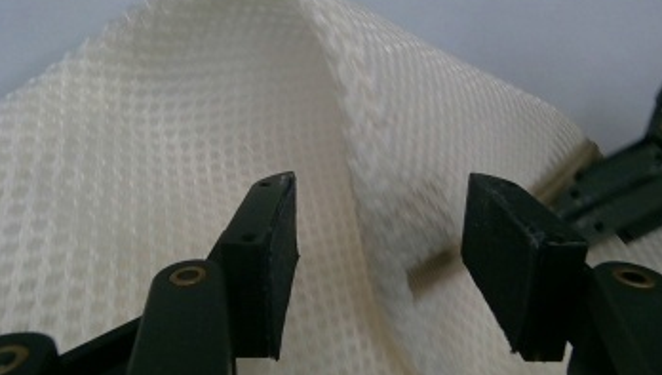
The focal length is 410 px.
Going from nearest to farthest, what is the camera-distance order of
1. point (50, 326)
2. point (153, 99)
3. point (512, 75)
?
point (50, 326) → point (153, 99) → point (512, 75)

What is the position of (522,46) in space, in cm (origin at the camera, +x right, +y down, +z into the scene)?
(11.8, -8.7, 25.3)

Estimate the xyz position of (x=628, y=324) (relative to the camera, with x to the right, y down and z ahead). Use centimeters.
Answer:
(4.4, 2.0, 5.9)

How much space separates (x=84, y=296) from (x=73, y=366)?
6.9cm

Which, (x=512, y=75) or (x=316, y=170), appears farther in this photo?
(x=512, y=75)

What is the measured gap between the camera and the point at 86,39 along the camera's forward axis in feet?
0.539

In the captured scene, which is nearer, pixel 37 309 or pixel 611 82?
pixel 37 309

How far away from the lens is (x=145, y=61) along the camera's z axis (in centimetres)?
16.5

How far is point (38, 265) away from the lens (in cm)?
13.5

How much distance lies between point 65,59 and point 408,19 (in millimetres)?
163

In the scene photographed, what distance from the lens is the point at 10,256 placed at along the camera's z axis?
0.133 m

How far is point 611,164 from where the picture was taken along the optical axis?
14.8cm

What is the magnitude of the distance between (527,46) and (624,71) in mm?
84

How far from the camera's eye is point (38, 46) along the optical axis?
158 millimetres

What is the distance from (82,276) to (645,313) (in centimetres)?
14.4

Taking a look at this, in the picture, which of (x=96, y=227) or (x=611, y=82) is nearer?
(x=96, y=227)

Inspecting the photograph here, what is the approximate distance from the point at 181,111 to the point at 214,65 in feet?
0.076

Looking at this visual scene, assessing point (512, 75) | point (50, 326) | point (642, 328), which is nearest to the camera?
point (642, 328)

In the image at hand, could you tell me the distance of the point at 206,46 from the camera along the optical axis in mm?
170

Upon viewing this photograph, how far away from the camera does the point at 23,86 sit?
151 mm

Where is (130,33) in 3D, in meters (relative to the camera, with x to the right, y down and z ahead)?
(-0.078, -0.060, 0.163)

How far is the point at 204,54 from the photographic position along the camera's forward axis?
6.71 inches

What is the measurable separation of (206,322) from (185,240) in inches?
3.75
